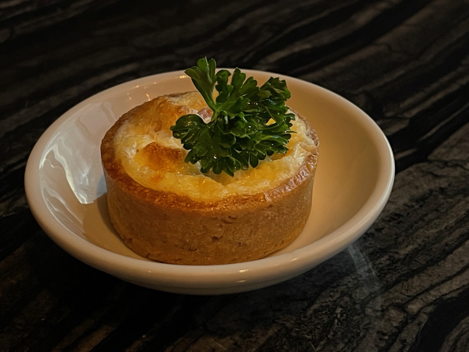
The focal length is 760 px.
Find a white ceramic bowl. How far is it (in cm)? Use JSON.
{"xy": [101, 244], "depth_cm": 25.2}
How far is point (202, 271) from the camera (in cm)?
21.0
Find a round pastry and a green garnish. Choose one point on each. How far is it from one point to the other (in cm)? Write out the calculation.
Round pastry: at (196, 197), depth: about 23.1 cm
Green garnish: at (234, 120), depth: about 23.7 cm
Gap across the image: about 2.6 cm
Depth gap = 23.7 - 23.1 = 0.6 cm
Distance = sqrt(gap across the image^2 + depth gap^2) = sqrt(2.6^2 + 0.6^2) = 2.7 cm
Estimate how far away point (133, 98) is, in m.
0.308
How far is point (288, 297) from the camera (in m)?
0.239
